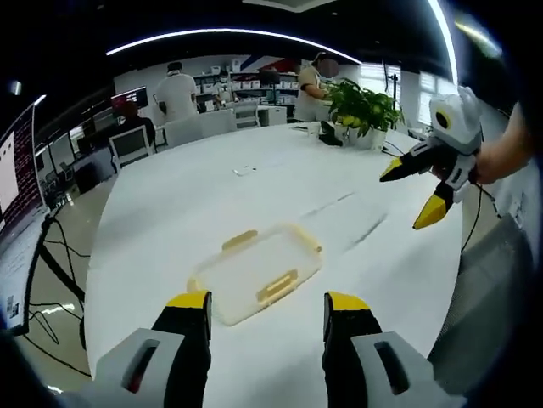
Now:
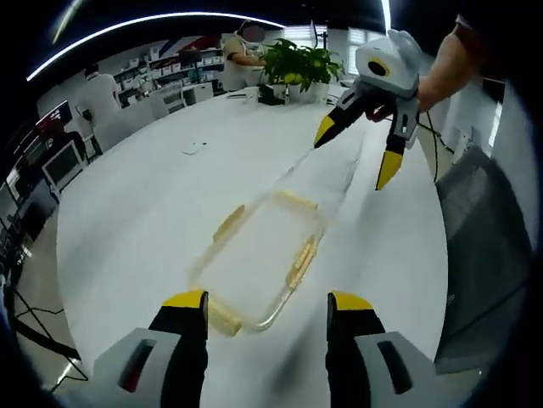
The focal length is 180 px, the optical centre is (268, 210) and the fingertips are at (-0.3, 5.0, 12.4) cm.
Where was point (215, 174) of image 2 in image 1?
[251, 198]
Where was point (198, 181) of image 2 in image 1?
[235, 200]
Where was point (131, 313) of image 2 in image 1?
[143, 281]
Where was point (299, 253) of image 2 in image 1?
[276, 280]
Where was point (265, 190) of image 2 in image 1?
[283, 223]
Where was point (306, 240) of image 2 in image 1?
[287, 271]
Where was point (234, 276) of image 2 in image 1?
[227, 281]
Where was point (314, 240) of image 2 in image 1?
[297, 274]
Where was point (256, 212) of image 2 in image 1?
[269, 238]
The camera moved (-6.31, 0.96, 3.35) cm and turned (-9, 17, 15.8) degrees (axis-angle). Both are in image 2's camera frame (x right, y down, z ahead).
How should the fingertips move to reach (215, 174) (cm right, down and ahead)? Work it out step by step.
In image 1: (251, 198)
Lens distortion: too large to triangulate
Depth ≈ 32.7 cm
Right of the camera ≈ -10.1 cm
Down from the camera ≈ -6.8 cm
From the fingertips = (right, down, depth) - fingertips = (-10.1, -6.8, 32.7) - (-0.3, 5.0, 12.4) = (-9.8, -11.8, 20.3) cm
Is that point where the fingertips would close? no
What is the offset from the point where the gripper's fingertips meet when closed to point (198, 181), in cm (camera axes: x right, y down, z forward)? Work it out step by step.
In image 1: (235, 200)
Lens distortion: too large to triangulate
Depth ≈ 31.5 cm
Right of the camera ≈ -13.2 cm
Down from the camera ≈ -5.5 cm
From the fingertips = (right, down, depth) - fingertips = (-13.2, -5.5, 31.5) - (-0.3, 5.0, 12.4) = (-12.9, -10.5, 19.1) cm
Is that point where the fingertips would close? no
